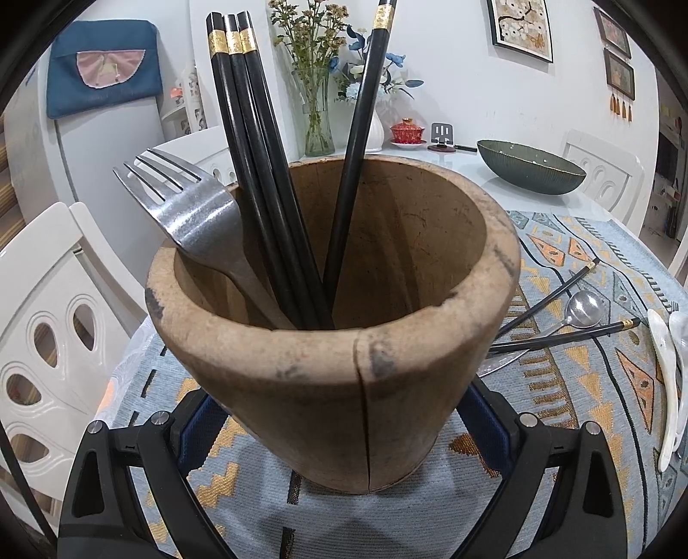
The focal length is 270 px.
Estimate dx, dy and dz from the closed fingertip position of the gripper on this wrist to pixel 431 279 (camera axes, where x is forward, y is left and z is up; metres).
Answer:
(-0.029, -0.036, 0.039)

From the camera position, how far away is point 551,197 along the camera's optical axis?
16.32 inches

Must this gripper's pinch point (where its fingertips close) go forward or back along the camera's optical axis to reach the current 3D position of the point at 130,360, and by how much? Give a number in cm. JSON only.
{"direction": "forward", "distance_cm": 6.0}

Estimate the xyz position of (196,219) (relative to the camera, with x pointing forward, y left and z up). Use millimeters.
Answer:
(68, 43, 21)

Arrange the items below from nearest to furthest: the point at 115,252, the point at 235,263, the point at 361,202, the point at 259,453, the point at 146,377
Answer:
1. the point at 235,263
2. the point at 361,202
3. the point at 259,453
4. the point at 146,377
5. the point at 115,252

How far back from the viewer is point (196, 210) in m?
0.07

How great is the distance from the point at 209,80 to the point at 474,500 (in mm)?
990

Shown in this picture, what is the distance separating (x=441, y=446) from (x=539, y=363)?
0.315ft

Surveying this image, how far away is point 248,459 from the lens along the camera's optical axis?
125 millimetres

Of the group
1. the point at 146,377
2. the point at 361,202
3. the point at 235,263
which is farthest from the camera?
the point at 146,377

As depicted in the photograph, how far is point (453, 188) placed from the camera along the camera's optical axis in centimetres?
7.2

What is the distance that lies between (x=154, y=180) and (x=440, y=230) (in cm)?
10.2

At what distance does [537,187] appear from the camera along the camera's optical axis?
1.293 ft

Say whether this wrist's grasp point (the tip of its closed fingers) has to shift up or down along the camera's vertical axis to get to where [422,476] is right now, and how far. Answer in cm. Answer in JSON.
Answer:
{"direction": "down", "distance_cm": 6.3}

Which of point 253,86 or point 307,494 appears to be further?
point 307,494

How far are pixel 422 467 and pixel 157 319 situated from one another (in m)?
0.14

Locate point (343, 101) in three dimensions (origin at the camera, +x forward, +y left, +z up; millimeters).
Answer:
(698, -3, 609)

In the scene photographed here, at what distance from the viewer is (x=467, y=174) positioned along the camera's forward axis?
531 millimetres

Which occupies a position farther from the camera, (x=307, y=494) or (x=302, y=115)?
(x=302, y=115)

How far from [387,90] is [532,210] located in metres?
0.60

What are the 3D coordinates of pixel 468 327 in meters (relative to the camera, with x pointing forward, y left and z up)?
(0.036, -0.018, -0.005)

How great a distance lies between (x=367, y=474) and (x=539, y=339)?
0.17 m

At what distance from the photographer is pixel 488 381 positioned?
0.481 ft

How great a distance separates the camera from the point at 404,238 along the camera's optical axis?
4.12 inches

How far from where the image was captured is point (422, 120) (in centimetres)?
74.9

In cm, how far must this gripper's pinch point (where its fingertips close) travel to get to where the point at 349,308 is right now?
2.7
